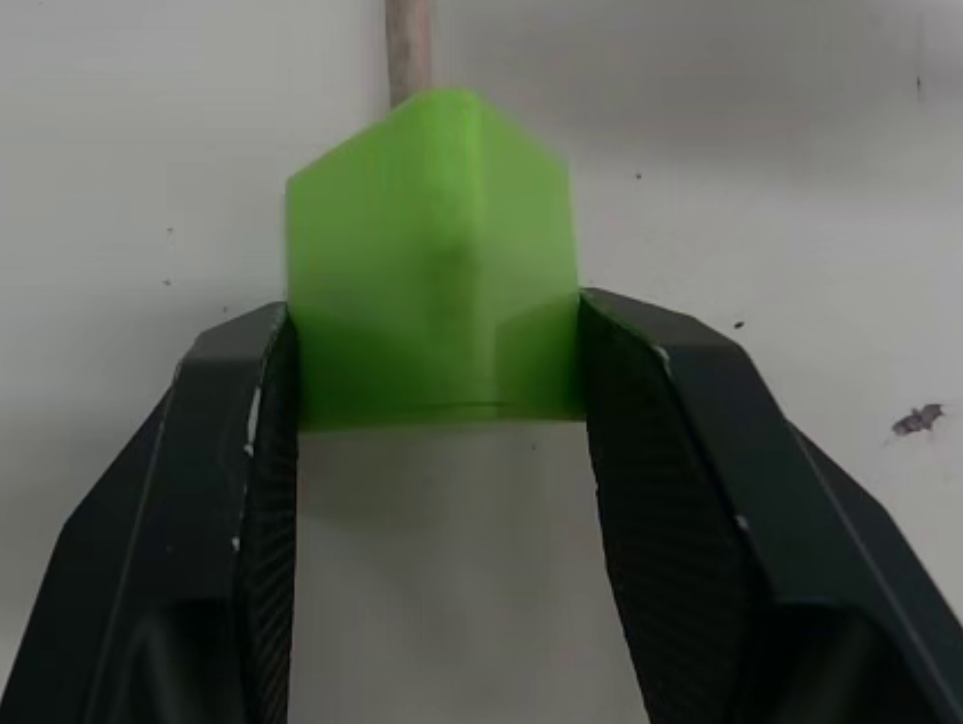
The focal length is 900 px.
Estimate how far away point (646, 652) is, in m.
0.076
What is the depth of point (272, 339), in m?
0.084
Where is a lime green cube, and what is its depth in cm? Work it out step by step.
Pixel: (432, 261)
Endpoints: (425, 95), (438, 421)
Span in the image = √((438 - 425)² + (421 - 95)²) = 326 px
Real span ≈ 3.1 cm
Distance from the camera = focal length × real span / span in the image = 900 × 3.1 / 326 = 8.6 cm
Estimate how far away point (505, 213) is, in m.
0.087
